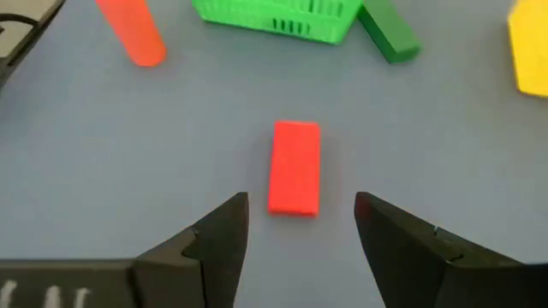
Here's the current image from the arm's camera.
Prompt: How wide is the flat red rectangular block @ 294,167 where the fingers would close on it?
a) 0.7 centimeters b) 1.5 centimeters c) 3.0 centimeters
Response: c

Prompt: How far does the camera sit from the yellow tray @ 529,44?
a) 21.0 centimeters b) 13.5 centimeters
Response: a

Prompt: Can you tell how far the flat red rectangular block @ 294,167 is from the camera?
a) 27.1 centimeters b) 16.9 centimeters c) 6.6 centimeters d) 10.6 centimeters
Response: b

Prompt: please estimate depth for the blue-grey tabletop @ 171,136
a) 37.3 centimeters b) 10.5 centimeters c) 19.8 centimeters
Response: c

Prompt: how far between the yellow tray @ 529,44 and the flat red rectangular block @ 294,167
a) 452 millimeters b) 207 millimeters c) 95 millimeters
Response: b

